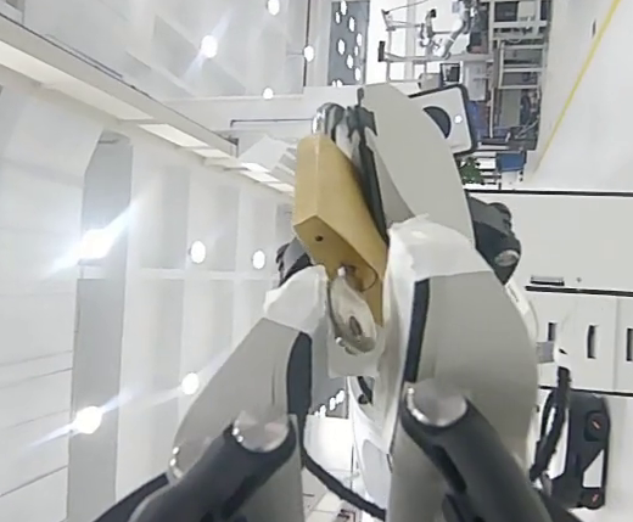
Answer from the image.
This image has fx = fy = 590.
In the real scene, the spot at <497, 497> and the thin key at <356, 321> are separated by 0.09 m, point to point.
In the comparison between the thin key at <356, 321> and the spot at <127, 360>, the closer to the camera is the thin key at <356, 321>.
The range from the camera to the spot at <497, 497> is 0.08 m.
